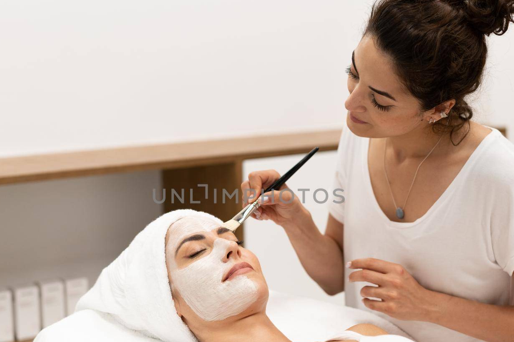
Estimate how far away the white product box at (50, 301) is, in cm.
201.2
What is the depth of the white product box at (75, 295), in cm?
204.9
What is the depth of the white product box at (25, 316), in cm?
197.3
